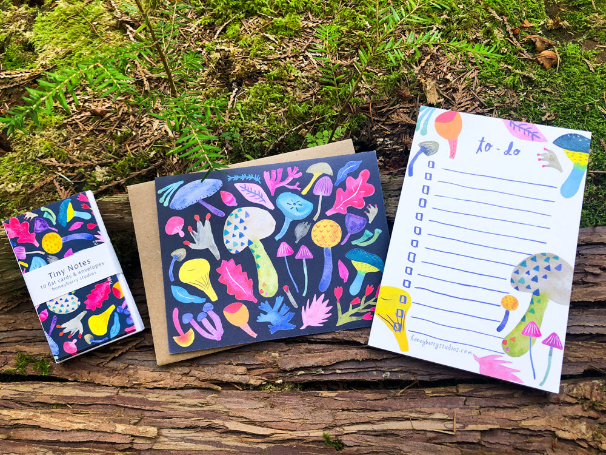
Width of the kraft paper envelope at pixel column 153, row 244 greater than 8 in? No.
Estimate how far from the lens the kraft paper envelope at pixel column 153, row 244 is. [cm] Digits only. 28.9
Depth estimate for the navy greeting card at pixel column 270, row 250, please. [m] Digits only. 0.288
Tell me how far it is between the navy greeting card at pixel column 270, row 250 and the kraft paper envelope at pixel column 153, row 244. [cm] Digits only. 7.3
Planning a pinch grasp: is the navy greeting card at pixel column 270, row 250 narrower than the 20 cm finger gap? Yes.
